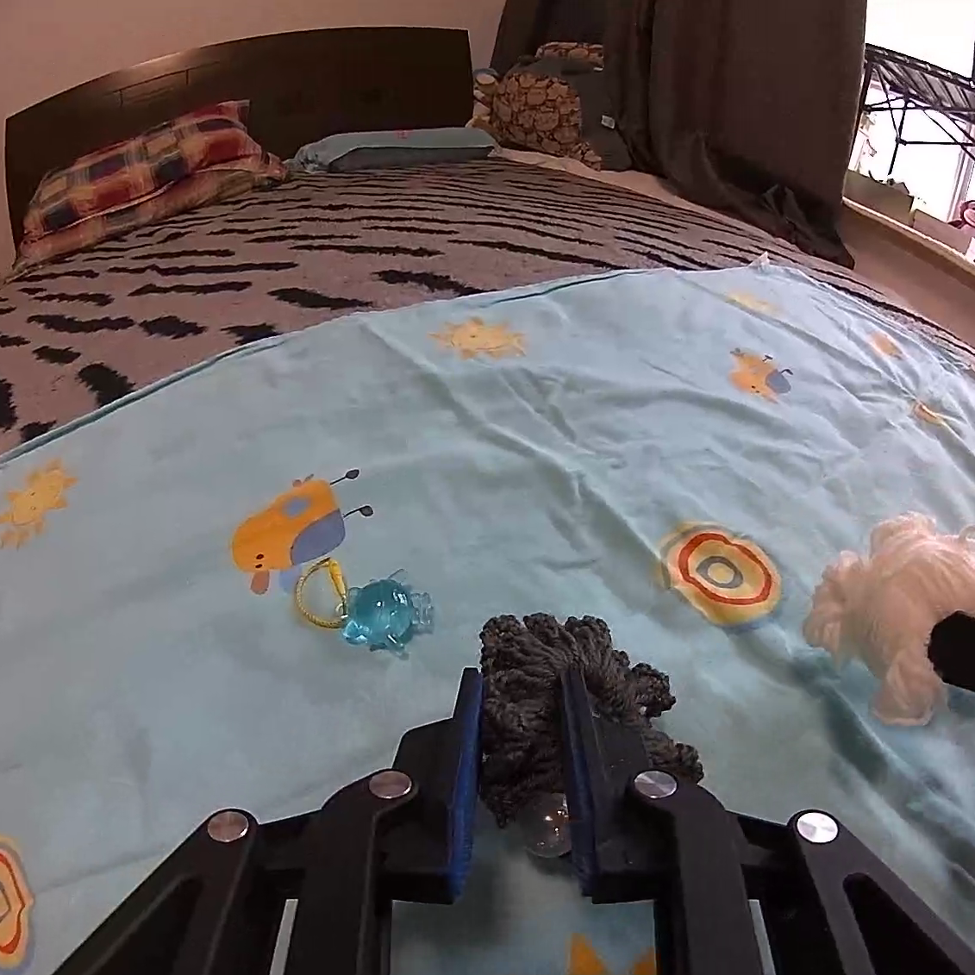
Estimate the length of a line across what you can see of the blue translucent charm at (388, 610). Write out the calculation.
Real size ≈ 2.9 cm
Edges: (345, 607), (432, 613)
Size in the image = √((432 − 345)² + (613 − 607)²) = 87 px
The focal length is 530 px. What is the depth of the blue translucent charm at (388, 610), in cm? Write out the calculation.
Distance = focal length × real size / size in the image = 530 × 2.9 / 87 = 17.7 cm
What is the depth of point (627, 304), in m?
0.371
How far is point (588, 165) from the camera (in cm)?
115.7
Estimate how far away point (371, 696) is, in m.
0.150
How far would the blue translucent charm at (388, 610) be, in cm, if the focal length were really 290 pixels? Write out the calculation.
Distance = focal length × real size / size in the image = 290 × 2.9 / 87 = 9.7 cm
